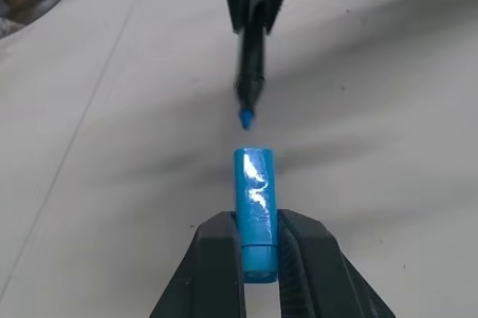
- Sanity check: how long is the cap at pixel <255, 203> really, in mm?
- 35 millimeters.
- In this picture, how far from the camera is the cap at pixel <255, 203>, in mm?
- Roughly 102 millimeters.
